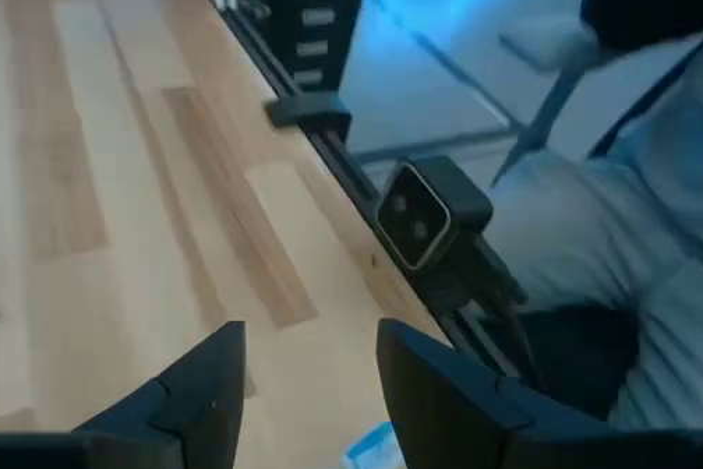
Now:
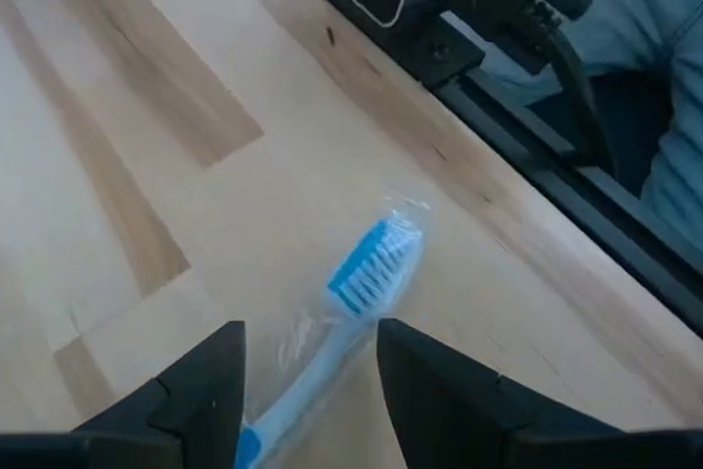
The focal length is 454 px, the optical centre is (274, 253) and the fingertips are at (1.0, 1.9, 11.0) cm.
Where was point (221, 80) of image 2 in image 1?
[297, 272]
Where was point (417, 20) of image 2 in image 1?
[433, 270]
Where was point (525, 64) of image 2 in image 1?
[492, 317]
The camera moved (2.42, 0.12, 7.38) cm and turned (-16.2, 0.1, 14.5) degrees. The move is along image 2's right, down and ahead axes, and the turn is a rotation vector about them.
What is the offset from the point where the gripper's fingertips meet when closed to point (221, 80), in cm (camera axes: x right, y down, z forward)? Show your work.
Same point in image 1: (297, 272)
Lens distortion: small
Corrected for the turn = (297, 272) rotated by (16.2, -0.1, -14.5) degrees = (284, 136)
Parallax in x = 284 - 221 = 63 px
Pixels from centre = 284 - 274 = 10 px
Depth = (focal length * move right - pixels from centre * move ahead) / parallax = (454 * 2.42 - 10 * 7.38) / 63 = (1098.68 - 73.8) / 63 = 1024.88 / 63 = 16.3 cm
Right of the camera = (x - centre x) * depth / focal length = (221 - 274) * 16.3 / 454 = -1.9 cm
Down from the camera = (y - centre y) * depth / focal length = (80 - 253) * 16.3 / 454 = -6.2 cm
Offset = (right, down, depth) - fingertips = (-1.9, -6.2, 16.3) - (1.0, 1.9, 11.0) = (-2.9, -8.1, 5.3) cm
Would the fingertips close on that exact spot? no
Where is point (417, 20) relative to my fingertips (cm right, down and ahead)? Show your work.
Same point in image 1: (433, 270)
Lens distortion: small
Corrected for the turn = (433, 270) rotated by (16.2, -0.1, -14.5) degrees = (421, 98)
Parallax in y = 98 - 20 = 78 px
Pixels from centre = 98 - 253 = -155 px
Depth = (focal length * move down - pixels from centre * move ahead) / parallax = (454 * 0.12 - (-155) * 7.38) / 78 = (54.48 - (-1143.9)) / 78 = 1198.38 / 78 = 15.4 cm
Right of the camera = (x - centre x) * depth / focal length = (417 - 274) * 15.4 / 454 = 4.9 cm
Down from the camera = (y - centre y) * depth / focal length = (20 - 253) * 15.4 / 454 = -7.9 cm
Offset = (right, down, depth) - fingertips = (4.9, -7.9, 15.4) - (1.0, 1.9, 11.0) = (3.9, -9.8, 4.4) cm
Would the fingertips close on that exact spot? no
